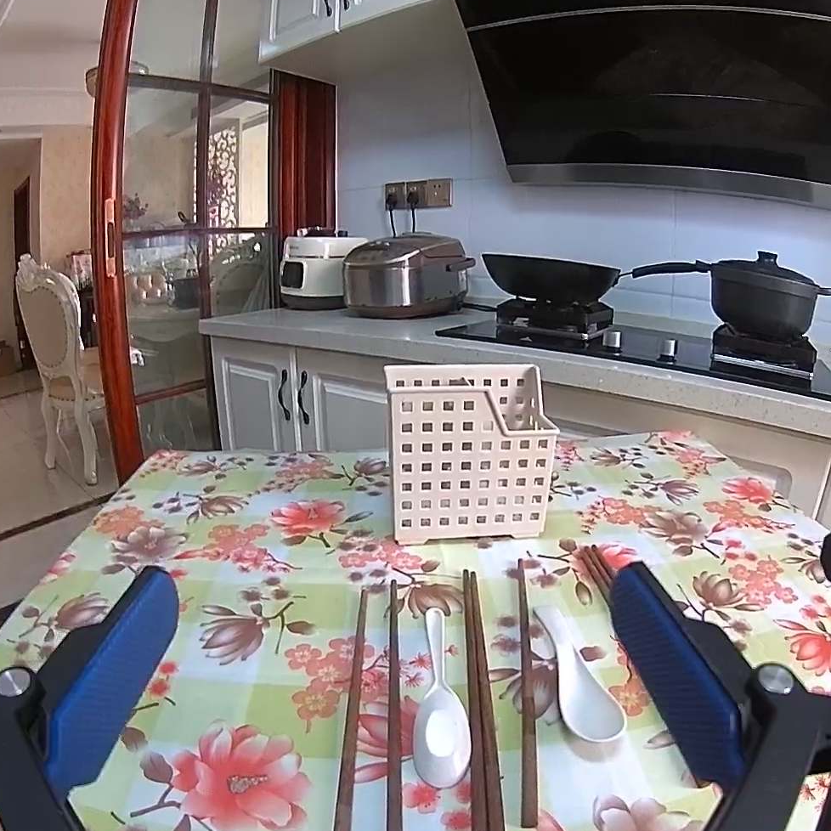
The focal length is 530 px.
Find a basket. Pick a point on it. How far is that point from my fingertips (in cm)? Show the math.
Where the fingertips would meet: at (393, 559), depth ~ 13.1 cm
Basket: at (474, 441), depth ~ 43.8 cm
Forward = object depth - fingertip depth = 43.8 - 13.1 = 30.7 cm
Right of the fingertips ~ 6.7 cm
Down from the fingertips ~ -1.9 cm
Total distance = sqrt(forward**2 + right**2 + down**2) = sqrt(30.7**2 + 6.7**2 + (-1.9)**2) = 31.5 cm
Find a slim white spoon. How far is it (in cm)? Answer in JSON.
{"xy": [441, 743], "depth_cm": 24.4}
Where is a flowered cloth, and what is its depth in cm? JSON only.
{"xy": [210, 809], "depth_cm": 20.7}
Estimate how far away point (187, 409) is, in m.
1.644
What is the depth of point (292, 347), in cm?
122.9
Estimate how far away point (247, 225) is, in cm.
169.1
